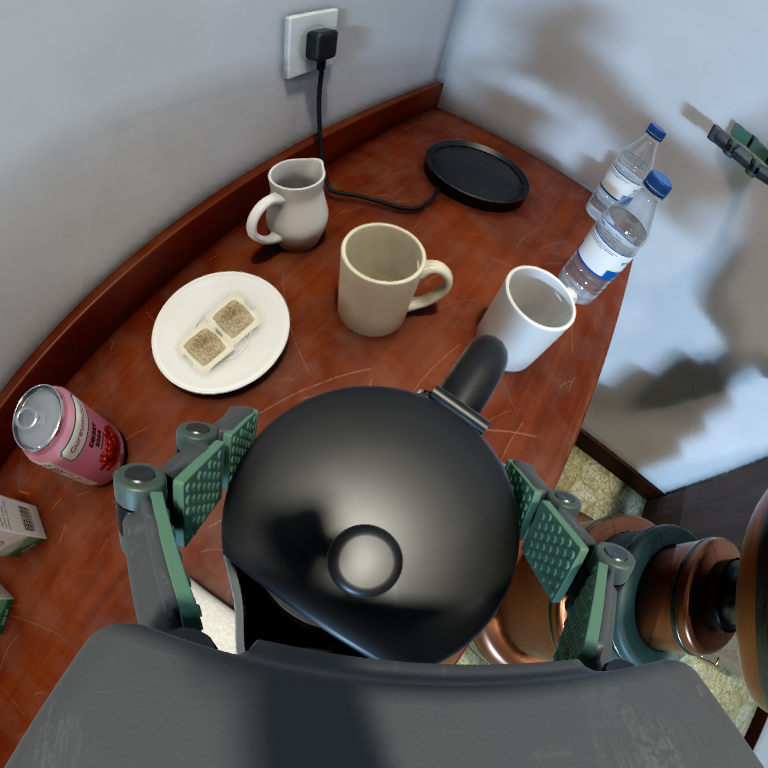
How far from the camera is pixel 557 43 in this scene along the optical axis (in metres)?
0.452

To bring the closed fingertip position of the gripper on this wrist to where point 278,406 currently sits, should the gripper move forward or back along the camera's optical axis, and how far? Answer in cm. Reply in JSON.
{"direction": "forward", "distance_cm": 20.4}

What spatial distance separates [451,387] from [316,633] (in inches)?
6.83

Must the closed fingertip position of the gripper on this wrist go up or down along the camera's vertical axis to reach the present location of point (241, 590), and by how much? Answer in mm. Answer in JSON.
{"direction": "down", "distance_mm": 41}

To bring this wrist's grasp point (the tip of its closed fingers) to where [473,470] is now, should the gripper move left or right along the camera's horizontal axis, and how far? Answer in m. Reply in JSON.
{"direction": "right", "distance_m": 0.036}

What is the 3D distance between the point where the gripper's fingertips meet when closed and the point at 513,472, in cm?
5.9

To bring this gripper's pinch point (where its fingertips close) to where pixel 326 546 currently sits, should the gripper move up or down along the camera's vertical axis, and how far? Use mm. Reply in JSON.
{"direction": "down", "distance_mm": 19}

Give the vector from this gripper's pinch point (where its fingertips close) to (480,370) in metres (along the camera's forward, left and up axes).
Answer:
(0.017, -0.047, 0.044)

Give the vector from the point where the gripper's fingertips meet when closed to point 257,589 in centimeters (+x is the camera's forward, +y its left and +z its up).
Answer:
(2.2, 6.9, -7.7)

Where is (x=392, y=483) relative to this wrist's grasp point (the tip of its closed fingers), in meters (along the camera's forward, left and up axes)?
(-0.027, -0.004, 0.001)

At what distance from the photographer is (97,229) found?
0.290m

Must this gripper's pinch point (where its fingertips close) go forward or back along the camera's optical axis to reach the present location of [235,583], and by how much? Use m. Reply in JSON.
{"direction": "back", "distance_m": 0.041}

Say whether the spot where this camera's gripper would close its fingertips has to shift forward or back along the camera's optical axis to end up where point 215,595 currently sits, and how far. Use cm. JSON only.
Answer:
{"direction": "forward", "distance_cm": 12.1}

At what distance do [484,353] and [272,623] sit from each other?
0.168 meters

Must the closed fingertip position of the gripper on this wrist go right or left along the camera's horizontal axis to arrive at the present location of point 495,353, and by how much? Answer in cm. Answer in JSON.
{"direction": "right", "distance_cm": 5.7}

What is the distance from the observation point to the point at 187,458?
110 millimetres

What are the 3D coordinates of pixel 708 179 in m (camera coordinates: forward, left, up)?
(0.463, -0.583, 0.368)

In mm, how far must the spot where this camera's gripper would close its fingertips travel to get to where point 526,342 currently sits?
256

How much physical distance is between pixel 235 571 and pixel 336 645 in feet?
0.304

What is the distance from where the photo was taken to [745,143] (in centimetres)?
34.6
